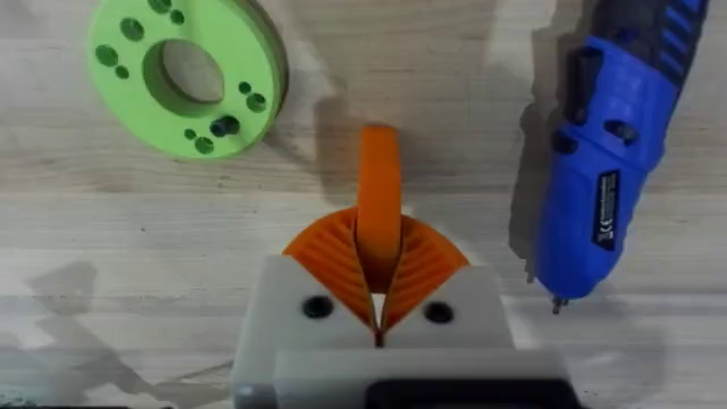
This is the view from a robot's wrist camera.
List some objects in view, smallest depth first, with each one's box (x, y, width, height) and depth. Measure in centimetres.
1. blue electric screwdriver: [535, 0, 175, 314]; 18.0 cm
2. green plastic ring: [87, 0, 200, 158]; 18.5 cm

